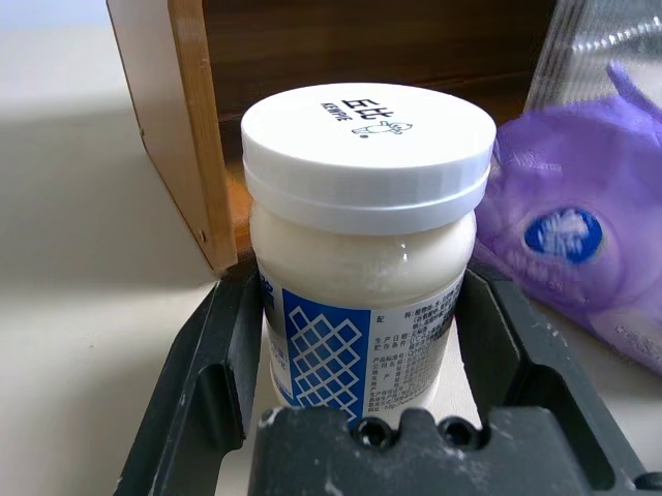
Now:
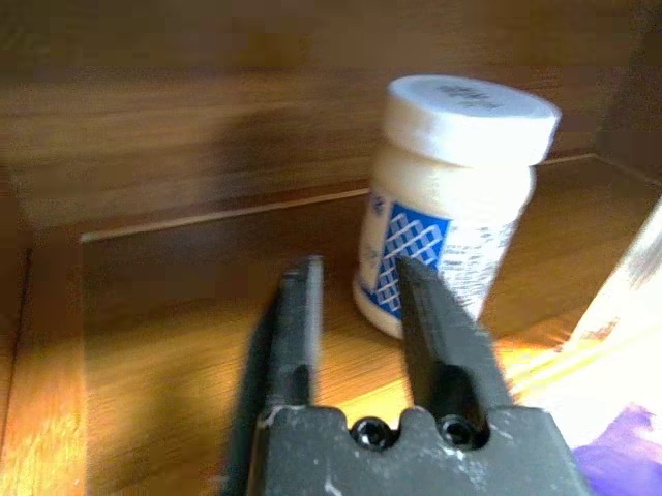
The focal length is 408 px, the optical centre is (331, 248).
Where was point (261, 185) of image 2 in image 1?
hidden
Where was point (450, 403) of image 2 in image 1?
on the gripper
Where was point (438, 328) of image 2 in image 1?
on the gripper
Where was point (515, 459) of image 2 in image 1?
on the gripper
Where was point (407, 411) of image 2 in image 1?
on the gripper
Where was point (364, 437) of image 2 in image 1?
on the gripper
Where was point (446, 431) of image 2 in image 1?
on the gripper
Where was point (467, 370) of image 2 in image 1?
on the gripper
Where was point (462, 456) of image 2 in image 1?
on the gripper
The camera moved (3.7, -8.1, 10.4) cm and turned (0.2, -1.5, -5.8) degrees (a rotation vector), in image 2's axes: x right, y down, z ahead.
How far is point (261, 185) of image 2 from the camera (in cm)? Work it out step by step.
Same point in image 1: hidden, so can't triangulate
Depth: about 26.9 cm
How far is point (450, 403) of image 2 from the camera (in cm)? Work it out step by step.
Same point in image 1: it moves with the camera, so can't triangulate
Depth: about 7.5 cm
